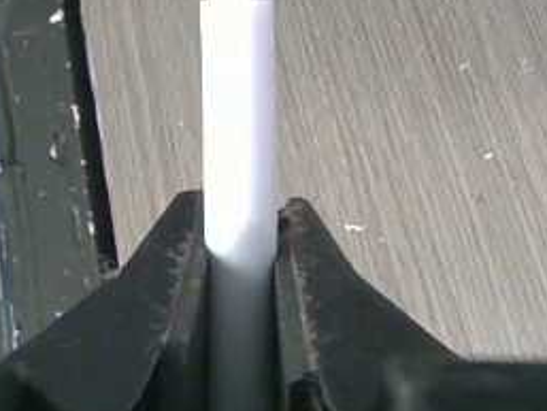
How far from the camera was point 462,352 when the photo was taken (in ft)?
1.041

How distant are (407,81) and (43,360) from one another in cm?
27.5

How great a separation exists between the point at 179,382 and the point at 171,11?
1.121 feet

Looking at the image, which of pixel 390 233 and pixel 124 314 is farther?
pixel 390 233

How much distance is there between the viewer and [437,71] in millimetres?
336

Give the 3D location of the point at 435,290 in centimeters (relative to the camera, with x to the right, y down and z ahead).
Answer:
(5.6, 2.9, 32.5)

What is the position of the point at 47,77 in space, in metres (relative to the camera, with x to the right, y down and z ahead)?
(-0.112, -0.064, 0.453)

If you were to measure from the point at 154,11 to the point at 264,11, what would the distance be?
0.323m

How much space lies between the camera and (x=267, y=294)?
11.5cm

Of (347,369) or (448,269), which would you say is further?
(448,269)

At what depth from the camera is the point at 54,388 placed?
0.076 meters

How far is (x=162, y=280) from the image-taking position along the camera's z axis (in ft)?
0.350

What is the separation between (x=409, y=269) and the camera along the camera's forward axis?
33.2cm

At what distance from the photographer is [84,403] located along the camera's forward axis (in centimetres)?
7.0

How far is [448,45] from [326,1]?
59 millimetres

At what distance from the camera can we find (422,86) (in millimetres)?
339

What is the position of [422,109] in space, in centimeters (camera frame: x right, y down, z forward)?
(5.5, -3.6, 33.7)

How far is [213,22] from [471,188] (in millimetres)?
228

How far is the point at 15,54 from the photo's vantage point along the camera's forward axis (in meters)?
0.469

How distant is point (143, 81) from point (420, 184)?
148 millimetres
